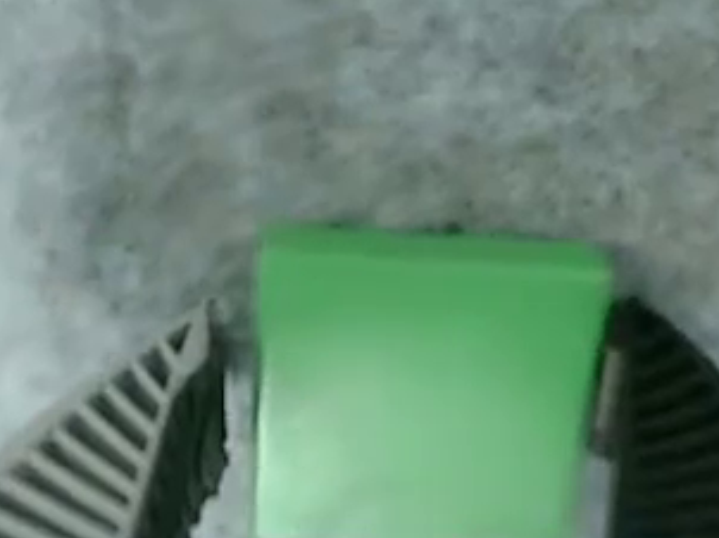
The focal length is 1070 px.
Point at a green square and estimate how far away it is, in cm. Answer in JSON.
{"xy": [424, 360], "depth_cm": 11.2}
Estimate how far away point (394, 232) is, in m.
0.12
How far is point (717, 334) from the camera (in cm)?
12.0
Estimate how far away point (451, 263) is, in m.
0.11
